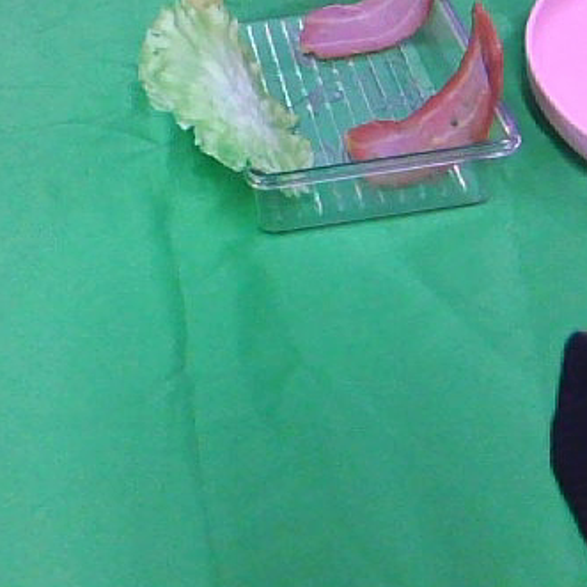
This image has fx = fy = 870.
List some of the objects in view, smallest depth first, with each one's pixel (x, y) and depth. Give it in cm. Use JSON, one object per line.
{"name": "green lettuce leaf", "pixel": [194, 66], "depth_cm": 43.9}
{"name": "bacon slice", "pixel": [461, 112], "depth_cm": 46.5}

